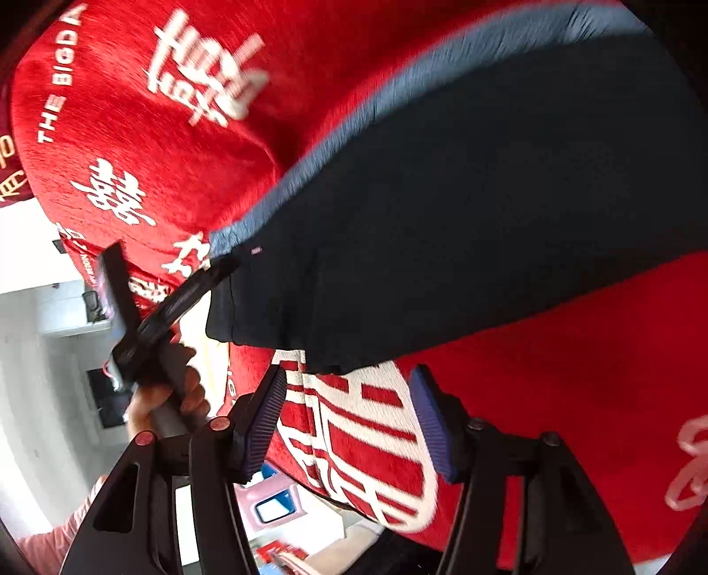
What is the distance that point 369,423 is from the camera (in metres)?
0.206

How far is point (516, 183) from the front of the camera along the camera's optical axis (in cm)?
11.3

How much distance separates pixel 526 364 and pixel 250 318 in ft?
1.059

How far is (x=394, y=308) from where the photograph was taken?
179 millimetres

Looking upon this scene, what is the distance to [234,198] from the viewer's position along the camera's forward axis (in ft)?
1.297

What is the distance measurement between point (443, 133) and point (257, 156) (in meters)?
0.257

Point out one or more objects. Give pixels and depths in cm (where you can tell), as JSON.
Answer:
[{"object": "pants", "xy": [465, 212], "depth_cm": 13.7}, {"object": "pink stool", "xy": [275, 500]}]

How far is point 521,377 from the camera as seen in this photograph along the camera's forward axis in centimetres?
11.8

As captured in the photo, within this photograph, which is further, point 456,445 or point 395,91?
point 395,91

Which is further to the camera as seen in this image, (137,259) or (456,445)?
(137,259)

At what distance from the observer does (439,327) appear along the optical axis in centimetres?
15.5

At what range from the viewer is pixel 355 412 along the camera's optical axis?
218 mm

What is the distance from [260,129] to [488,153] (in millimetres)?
248

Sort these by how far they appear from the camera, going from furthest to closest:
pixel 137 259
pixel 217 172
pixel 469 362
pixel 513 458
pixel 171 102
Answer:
pixel 137 259 → pixel 217 172 → pixel 171 102 → pixel 469 362 → pixel 513 458

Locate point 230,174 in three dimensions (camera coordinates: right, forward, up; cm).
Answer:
(-17.1, 33.8, 18.0)

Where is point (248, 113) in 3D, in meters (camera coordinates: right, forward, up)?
(-0.107, 0.227, 0.199)

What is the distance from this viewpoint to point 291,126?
25.8 cm

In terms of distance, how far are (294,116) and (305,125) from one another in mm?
19
